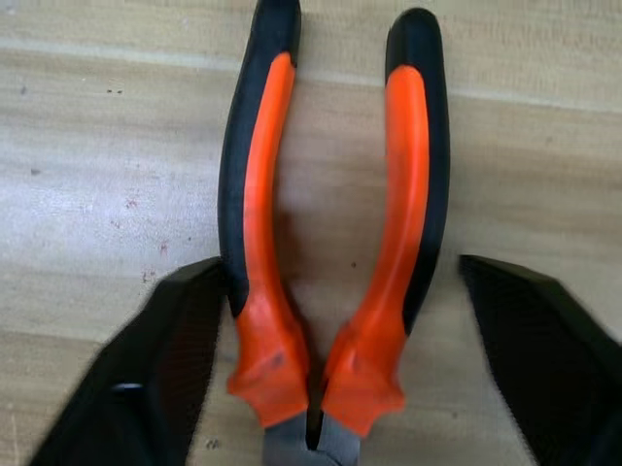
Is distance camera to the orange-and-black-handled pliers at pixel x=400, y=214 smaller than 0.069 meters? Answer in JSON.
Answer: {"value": false}
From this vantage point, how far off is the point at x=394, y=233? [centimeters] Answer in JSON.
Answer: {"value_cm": 9.1}
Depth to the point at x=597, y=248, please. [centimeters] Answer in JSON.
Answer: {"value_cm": 10.7}
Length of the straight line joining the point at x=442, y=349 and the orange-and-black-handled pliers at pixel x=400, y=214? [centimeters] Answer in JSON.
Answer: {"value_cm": 4.2}
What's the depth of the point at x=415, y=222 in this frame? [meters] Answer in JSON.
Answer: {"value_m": 0.088}
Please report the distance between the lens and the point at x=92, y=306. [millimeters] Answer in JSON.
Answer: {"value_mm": 106}
